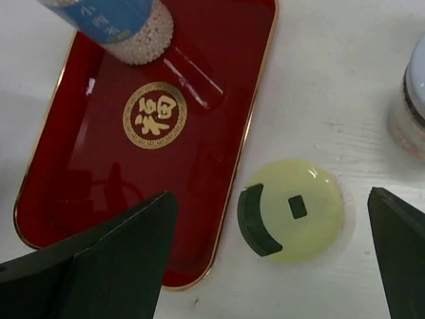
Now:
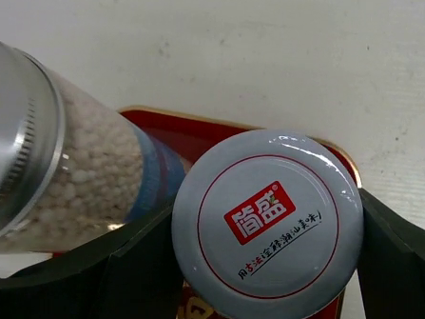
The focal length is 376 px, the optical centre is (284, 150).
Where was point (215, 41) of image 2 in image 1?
out of view
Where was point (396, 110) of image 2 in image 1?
out of view
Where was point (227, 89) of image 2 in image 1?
out of view
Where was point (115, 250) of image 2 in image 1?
on the gripper
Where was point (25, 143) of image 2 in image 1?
out of view
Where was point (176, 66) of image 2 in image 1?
out of view
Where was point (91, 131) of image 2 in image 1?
out of view
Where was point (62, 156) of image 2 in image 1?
out of view
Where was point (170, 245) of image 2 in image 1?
on the gripper
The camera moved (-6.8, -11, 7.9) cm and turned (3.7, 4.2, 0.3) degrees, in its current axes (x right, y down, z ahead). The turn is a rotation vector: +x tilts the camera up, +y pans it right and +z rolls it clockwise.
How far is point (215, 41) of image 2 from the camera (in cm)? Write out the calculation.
In image 1: out of view, so can't triangulate
Depth by eye ≈ 26.7 cm
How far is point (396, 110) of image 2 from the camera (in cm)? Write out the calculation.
In image 1: out of view, so can't triangulate
Depth by eye ≈ 24.1 cm
